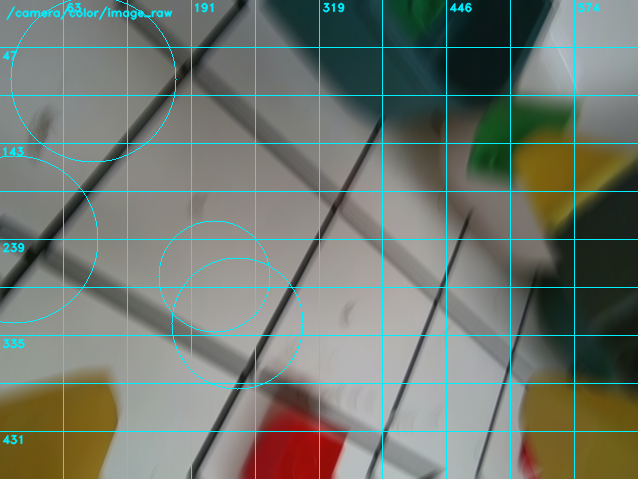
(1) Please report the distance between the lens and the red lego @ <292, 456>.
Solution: around 180 millimetres
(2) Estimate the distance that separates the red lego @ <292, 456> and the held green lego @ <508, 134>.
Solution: around 170 millimetres
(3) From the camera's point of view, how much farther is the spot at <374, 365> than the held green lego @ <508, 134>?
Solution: around 57 millimetres
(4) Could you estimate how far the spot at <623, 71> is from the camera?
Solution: around 369 millimetres
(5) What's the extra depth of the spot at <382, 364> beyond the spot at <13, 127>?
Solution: around 95 millimetres
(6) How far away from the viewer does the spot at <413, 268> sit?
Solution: around 260 millimetres
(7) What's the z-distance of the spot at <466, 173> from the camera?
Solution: around 259 millimetres
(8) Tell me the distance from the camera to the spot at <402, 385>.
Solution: around 248 millimetres
